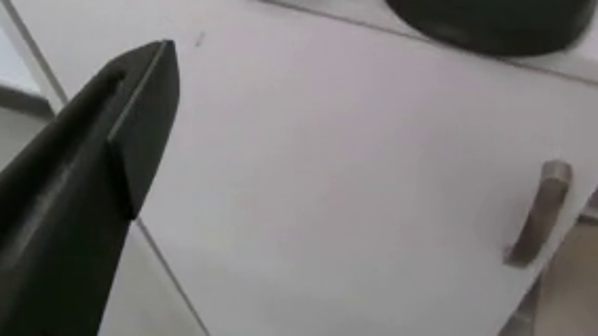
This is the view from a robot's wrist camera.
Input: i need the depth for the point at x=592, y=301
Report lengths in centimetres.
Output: 66.2 cm
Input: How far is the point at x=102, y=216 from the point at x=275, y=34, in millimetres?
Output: 185 mm
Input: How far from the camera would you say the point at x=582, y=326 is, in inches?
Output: 25.7 in
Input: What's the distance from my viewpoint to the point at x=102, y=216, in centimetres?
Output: 10.4 cm
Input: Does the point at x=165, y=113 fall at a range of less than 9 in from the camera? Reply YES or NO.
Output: YES
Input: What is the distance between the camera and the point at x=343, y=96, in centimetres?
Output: 30.0 cm
